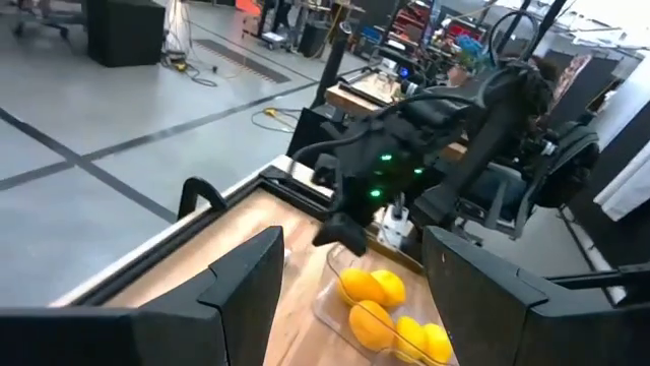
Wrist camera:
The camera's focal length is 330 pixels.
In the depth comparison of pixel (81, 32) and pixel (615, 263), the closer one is pixel (615, 263).
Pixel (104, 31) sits 2.81 m from the camera.
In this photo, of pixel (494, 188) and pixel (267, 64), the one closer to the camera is pixel (494, 188).
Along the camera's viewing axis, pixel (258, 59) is 4.80 m out.
